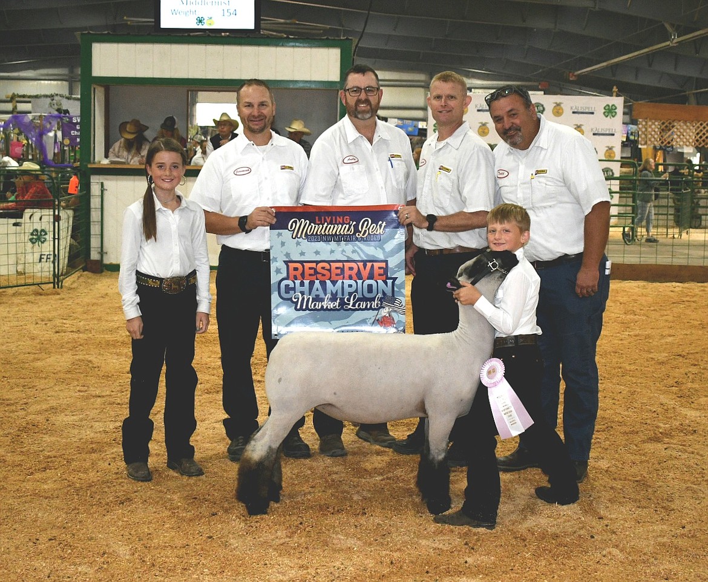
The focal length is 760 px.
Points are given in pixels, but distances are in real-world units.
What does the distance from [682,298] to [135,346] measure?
27.9 ft

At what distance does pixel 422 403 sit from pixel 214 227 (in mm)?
1592

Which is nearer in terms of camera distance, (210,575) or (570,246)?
(210,575)

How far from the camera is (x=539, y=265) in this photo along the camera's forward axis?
163 inches

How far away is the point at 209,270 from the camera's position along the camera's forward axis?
4.17 m

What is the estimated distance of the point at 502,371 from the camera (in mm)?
3498

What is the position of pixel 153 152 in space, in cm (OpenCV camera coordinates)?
(-107, -74, 404)

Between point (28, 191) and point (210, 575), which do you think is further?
point (28, 191)

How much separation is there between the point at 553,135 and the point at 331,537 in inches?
93.4

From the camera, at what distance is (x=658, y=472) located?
4.33m

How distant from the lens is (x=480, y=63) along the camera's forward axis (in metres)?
29.9

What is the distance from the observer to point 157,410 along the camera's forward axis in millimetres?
5414

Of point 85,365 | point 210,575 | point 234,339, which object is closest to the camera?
point 210,575

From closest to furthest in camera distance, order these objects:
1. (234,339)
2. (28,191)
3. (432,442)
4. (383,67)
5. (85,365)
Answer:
(432,442), (234,339), (85,365), (28,191), (383,67)

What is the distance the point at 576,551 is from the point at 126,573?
6.29ft

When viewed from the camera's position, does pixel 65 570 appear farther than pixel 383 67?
No

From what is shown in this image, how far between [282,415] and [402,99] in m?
31.2

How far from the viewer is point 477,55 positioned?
86.8ft

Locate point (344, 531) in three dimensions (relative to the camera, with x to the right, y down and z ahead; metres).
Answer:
(-0.04, 1.12, 3.53)

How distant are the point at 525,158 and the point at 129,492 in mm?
2759

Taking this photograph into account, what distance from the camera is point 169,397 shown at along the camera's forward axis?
4.17 meters

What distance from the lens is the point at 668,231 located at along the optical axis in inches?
697

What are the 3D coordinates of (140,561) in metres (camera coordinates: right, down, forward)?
(-0.89, 1.13, 3.17)
